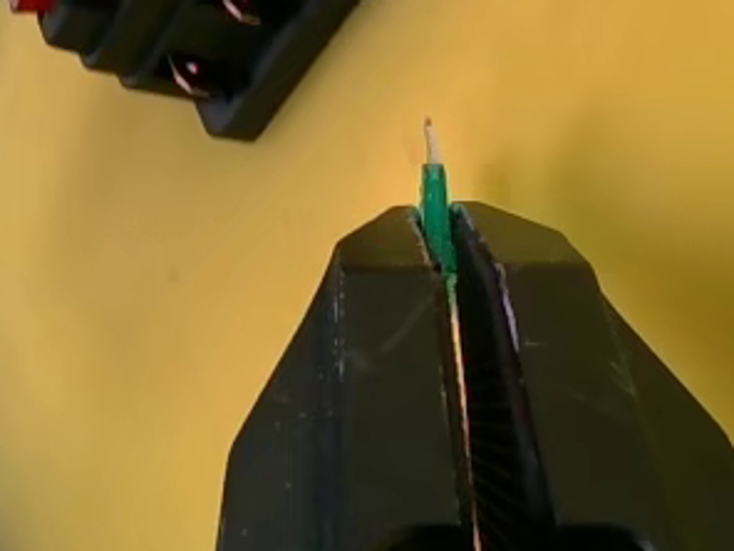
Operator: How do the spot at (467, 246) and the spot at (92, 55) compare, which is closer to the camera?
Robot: spot at (467, 246)
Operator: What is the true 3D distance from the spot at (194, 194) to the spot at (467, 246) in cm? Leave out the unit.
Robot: 9.9
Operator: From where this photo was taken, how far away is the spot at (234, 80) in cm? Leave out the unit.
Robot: 15.8
